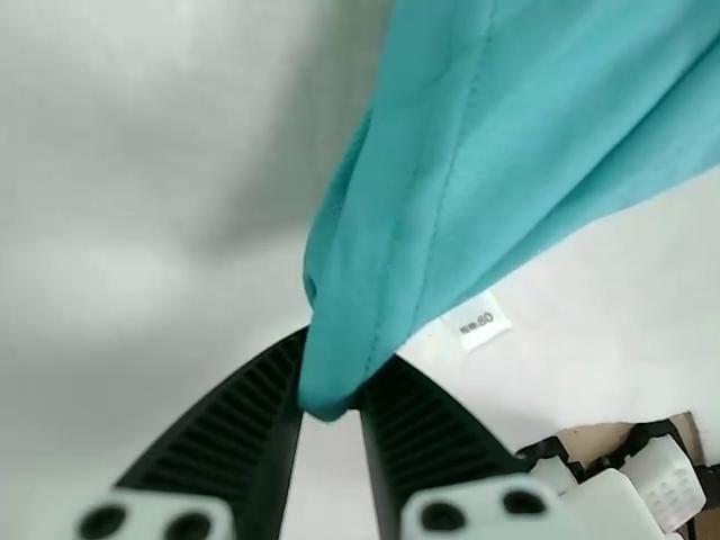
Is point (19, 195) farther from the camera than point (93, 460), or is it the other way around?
point (93, 460)
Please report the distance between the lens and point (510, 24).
4.3 in
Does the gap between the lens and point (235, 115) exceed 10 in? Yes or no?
no
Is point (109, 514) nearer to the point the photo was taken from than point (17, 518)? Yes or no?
yes
